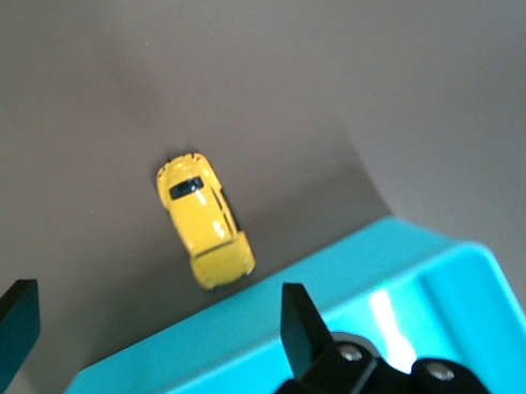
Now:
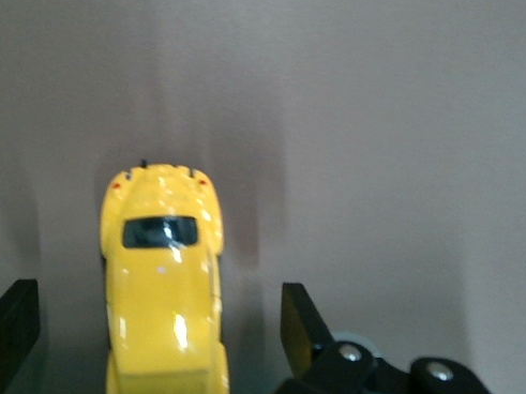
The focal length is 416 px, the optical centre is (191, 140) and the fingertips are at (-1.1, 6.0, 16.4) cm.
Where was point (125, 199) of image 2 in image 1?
[166, 179]
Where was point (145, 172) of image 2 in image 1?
[170, 164]
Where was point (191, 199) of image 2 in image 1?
[196, 168]
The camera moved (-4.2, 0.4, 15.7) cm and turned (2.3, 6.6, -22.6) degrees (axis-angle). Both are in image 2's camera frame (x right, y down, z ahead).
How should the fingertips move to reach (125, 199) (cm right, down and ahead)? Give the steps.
In image 1: (166, 179)
Lens distortion: small
With the camera's turn undone = (166, 179) rotated by (-2.3, -6.6, 22.6) degrees = (102, 174)
Shift in y = 174 - 199 = -25 px
Pixels from centre = 174 - 140 = 34 px
Depth = (focal length × move down - pixels from centre × move ahead) / shift = (416 × 0.4 - 34 × 15.7) / (-25) = (166.4 - 533.8) / (-25) = -367.4 / (-25) = 14.7 cm
Right of the camera = (x - centre x) × depth / focal length = (125 - 191) × 14.7 / 416 = -2.3 cm
Down from the camera = (y - centre y) × depth / focal length = (199 - 140) × 14.7 / 416 = 2.1 cm
From the fingertips = (right, down, depth) - fingertips = (-2.3, 2.1, 14.7) - (-1.1, 6.0, 16.4) = (-1.2, -3.9, -1.7) cm
Would closing now pinch that exact spot? no
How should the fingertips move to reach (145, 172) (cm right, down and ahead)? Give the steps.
In image 1: (170, 164)
Lens distortion: small
With the camera's turn undone = (170, 164) rotated by (-2.3, -6.6, 22.6) degrees = (112, 161)
Shift in x = 112 - 145 = -33 px
Pixels from centre = 112 - 191 = -79 px
Depth = (focal length × move right - pixels from centre × move ahead) / shift = (416 × (-4.2) - (-79) × 15.7) / (-33) = (-1747.2 - (-1240.3)) / (-33) = -506.9 / (-33) = 15.4 cm
Right of the camera = (x - centre x) × depth / focal length = (145 - 191) × 15.4 / 416 = -1.7 cm
Down from the camera = (y - centre y) × depth / focal length = (172 - 140) × 15.4 / 416 = 1.2 cm
From the fingertips = (right, down, depth) - fingertips = (-1.7, 1.2, 15.4) - (-1.1, 6.0, 16.4) = (-0.6, -4.8, -1.0) cm
Would closing now pinch that exact spot? no
